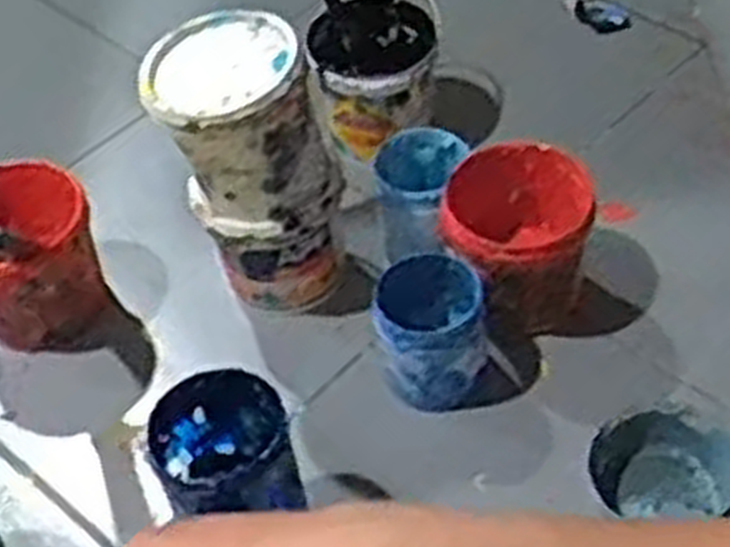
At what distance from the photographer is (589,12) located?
133.6 centimetres

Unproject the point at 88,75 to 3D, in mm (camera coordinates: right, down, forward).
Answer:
(-290, -210, 1314)

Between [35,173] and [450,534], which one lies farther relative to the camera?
[35,173]

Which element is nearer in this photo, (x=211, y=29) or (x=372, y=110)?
(x=211, y=29)

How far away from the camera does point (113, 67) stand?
4.315 feet

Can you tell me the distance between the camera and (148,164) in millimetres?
1259

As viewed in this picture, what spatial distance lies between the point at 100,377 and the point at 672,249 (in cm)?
53.0

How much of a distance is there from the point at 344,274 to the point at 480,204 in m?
0.139

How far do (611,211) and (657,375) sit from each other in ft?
0.678

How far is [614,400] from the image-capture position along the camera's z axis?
101.1 cm

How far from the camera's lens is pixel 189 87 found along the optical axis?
3.125 feet

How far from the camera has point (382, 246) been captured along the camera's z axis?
1127mm

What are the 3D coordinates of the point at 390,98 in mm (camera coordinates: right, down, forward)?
(24, -166, 1149)

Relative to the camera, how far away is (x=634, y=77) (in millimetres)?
1335

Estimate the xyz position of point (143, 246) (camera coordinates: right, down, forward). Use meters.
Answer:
(-0.208, -0.027, 1.176)

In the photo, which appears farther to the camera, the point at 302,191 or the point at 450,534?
the point at 302,191

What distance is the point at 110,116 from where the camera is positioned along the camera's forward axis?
130.0 cm

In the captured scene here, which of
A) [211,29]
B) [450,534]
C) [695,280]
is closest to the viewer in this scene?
[450,534]

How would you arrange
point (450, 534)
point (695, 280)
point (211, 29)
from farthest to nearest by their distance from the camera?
1. point (695, 280)
2. point (211, 29)
3. point (450, 534)

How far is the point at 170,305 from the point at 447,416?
283 mm

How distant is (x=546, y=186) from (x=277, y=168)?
24.4 centimetres

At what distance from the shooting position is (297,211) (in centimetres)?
101.7

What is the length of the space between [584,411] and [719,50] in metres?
0.497
